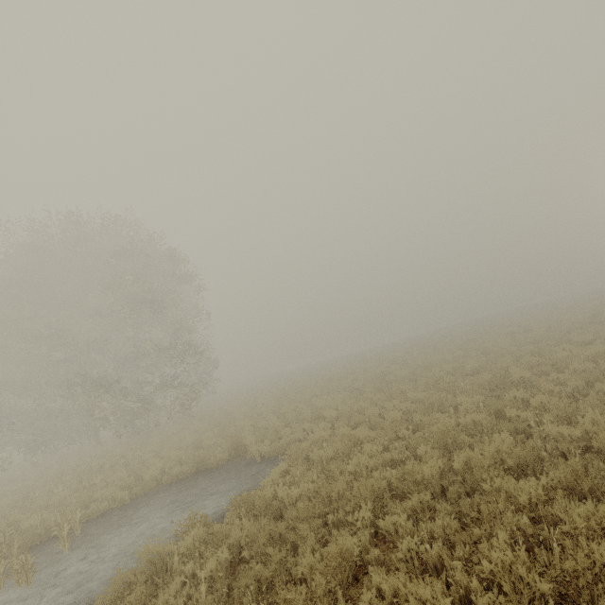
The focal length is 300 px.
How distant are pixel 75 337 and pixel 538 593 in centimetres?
2619

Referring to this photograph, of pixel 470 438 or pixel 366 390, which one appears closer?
pixel 470 438

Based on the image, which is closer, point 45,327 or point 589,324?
point 589,324

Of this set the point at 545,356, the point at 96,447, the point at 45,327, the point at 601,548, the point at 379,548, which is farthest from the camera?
the point at 96,447

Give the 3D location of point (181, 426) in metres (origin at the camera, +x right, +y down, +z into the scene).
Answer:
(-8.04, 8.23, 20.03)

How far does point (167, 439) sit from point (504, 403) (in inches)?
648

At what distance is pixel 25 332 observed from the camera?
18.5 metres

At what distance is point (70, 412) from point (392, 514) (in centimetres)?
2442

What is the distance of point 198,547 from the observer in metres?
5.46

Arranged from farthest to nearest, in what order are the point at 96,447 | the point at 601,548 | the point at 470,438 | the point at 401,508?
1. the point at 96,447
2. the point at 470,438
3. the point at 401,508
4. the point at 601,548

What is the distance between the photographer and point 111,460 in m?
14.8

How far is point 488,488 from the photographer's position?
4809mm

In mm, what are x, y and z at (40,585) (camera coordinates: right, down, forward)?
(-5803, 6263, 6691)

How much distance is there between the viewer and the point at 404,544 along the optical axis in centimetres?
426

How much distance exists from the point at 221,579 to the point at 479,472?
4.77 m

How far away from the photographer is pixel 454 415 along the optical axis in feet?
30.2

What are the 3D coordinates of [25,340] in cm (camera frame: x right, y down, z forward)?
(-1851, 256, 2025)

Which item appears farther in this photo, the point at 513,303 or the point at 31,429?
the point at 513,303

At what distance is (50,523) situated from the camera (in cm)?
927

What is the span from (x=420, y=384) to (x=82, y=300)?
22.4 meters

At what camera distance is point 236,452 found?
1232 centimetres
